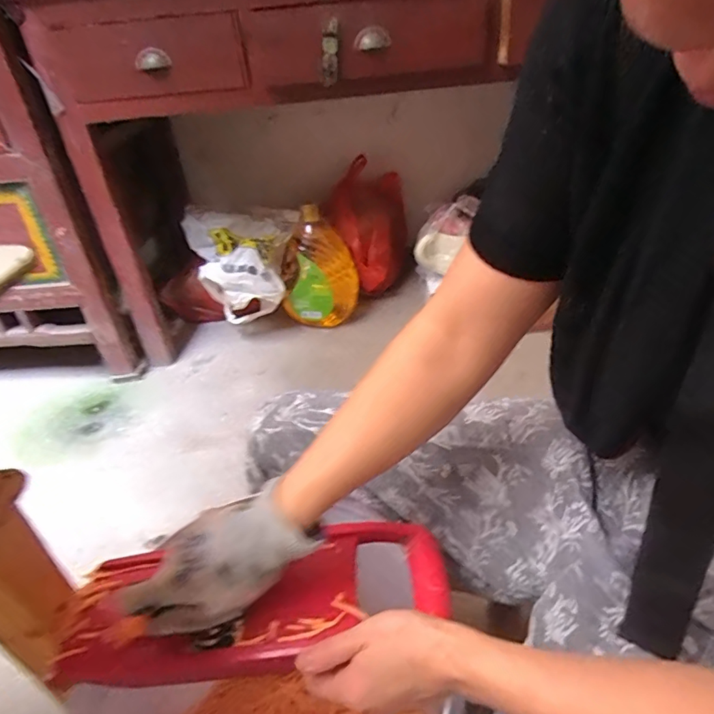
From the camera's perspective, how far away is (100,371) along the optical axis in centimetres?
128.7

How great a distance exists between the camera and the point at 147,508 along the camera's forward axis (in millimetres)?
960

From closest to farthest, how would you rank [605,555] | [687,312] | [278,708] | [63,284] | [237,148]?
1. [687,312]
2. [605,555]
3. [278,708]
4. [63,284]
5. [237,148]

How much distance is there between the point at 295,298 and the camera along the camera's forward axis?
4.478ft

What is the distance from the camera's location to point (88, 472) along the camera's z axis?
1.06 m

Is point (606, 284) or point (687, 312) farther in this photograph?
point (606, 284)

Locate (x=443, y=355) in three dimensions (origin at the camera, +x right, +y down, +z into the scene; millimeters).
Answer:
(61, -1, 354)

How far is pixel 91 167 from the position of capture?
104.4 cm

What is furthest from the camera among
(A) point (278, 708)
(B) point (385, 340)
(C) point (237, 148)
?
(C) point (237, 148)

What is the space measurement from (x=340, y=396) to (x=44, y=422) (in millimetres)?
961

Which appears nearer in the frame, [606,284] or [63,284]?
[606,284]

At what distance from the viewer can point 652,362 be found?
247 mm

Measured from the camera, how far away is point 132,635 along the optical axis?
1.283 feet

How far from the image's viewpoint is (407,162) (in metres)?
1.52

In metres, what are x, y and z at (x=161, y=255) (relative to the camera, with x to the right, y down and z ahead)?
(-0.581, -0.301, 1.485)

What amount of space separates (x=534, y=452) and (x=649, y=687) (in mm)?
208

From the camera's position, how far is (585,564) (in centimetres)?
37.5

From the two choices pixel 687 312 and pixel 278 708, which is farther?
pixel 278 708

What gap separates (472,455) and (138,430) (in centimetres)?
93.7

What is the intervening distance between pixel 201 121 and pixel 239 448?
102.3 centimetres

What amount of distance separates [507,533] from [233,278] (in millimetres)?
1017

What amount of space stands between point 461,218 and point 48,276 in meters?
0.97

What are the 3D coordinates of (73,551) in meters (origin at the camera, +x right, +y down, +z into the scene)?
(-0.498, 0.342, 0.877)
